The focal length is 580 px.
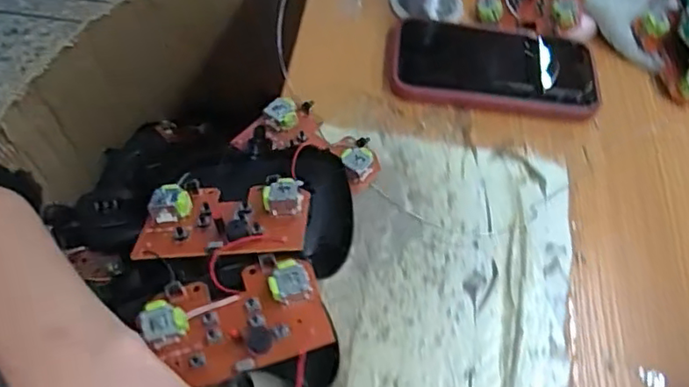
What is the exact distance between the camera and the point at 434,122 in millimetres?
430

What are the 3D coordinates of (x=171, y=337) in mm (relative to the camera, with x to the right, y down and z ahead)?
(-85, 73, 316)

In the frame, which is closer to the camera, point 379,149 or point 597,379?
point 597,379

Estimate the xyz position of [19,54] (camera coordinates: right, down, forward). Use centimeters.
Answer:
(-70.7, -31.0, 145.6)

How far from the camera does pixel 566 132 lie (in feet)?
1.398

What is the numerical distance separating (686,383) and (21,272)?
0.364m

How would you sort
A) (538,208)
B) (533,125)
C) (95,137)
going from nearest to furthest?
(538,208), (533,125), (95,137)

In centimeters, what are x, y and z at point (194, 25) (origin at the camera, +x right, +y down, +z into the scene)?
(-20.6, -23.9, 88.6)

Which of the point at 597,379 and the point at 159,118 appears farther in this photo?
the point at 159,118

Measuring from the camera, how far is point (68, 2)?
5.059 feet

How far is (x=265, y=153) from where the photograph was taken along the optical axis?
0.390 m

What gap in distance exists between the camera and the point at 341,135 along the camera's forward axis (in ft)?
1.393

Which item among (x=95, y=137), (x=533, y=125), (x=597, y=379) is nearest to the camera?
(x=597, y=379)

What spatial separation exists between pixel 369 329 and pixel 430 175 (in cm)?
11.9

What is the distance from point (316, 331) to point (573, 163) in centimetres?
22.8

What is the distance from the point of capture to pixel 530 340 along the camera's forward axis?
0.339 m

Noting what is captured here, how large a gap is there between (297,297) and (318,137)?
0.130 metres

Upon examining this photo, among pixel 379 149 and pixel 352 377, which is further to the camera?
pixel 379 149

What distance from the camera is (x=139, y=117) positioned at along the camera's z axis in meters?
0.954

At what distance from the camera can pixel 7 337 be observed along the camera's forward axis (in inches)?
10.55

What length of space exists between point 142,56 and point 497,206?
667 millimetres

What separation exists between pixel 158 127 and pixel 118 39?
14.5cm

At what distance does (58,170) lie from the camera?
862 millimetres
